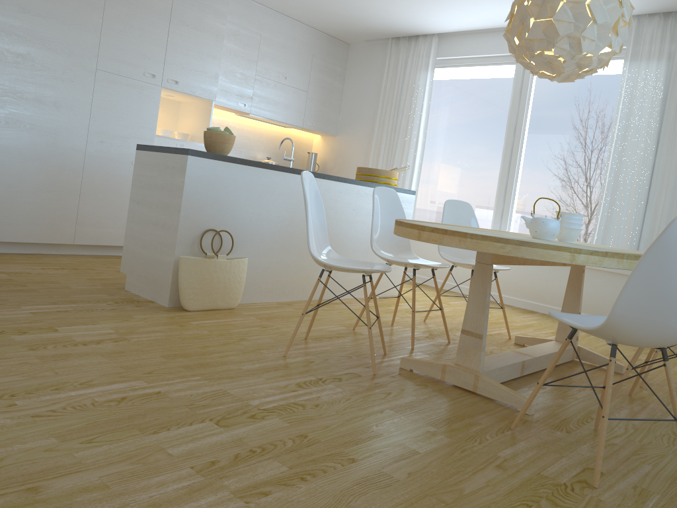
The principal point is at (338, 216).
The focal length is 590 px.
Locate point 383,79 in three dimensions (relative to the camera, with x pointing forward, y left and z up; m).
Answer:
(6.79, -0.53, 1.60)

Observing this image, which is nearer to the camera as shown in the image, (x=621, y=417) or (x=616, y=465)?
(x=616, y=465)

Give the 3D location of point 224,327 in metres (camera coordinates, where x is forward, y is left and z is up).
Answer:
(3.20, 0.62, -0.60)

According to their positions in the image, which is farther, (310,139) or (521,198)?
(310,139)

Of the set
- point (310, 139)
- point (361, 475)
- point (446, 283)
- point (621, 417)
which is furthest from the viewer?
point (310, 139)

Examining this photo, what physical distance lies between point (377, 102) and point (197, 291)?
13.5ft

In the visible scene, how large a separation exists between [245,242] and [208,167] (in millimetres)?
579

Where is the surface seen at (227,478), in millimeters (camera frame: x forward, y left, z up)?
(1568, 297, -701)

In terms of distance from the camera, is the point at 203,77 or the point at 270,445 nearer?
the point at 270,445

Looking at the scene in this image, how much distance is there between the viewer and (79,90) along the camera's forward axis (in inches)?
185

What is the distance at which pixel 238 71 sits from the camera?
6084 millimetres

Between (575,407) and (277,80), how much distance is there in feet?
15.9

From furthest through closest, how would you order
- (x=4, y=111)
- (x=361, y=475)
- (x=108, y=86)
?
1. (x=108, y=86)
2. (x=4, y=111)
3. (x=361, y=475)

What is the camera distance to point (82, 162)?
15.7 feet

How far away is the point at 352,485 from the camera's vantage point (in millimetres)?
1627

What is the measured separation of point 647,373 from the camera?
3200 millimetres

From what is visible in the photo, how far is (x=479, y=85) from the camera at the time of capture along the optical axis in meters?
6.16

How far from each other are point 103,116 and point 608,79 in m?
4.45

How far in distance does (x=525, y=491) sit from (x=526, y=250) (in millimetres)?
880

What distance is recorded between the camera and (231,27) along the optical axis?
5945mm

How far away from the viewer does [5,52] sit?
4.28 meters

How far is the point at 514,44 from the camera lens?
3141mm

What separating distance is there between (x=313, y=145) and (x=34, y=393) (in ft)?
19.3
